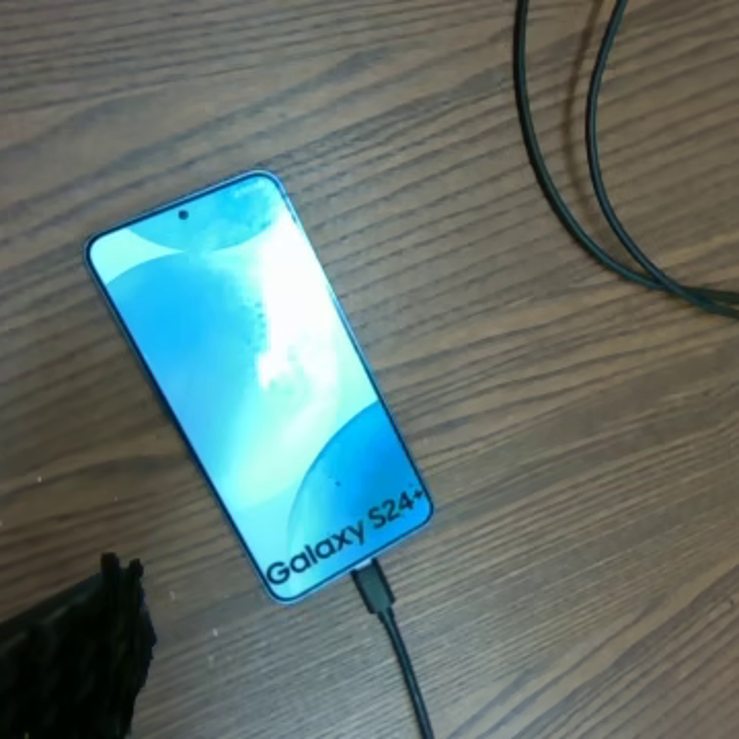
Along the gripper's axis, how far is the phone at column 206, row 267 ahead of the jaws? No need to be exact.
Approximately 7 inches.

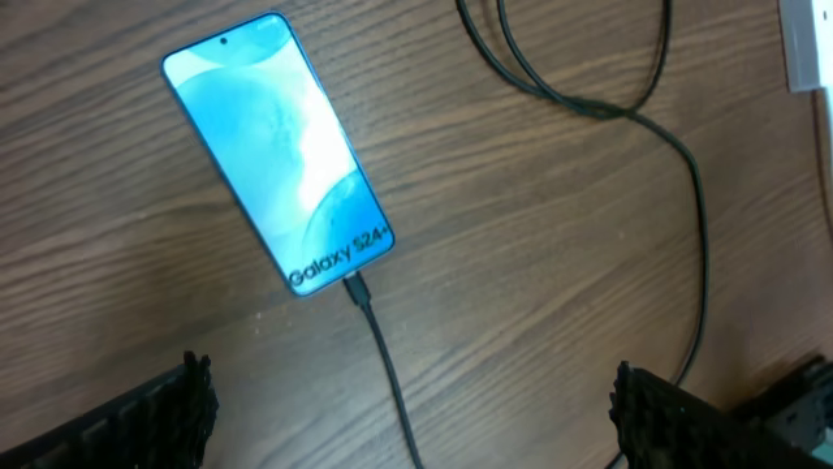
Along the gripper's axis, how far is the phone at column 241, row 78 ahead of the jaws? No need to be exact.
Approximately 7 inches.

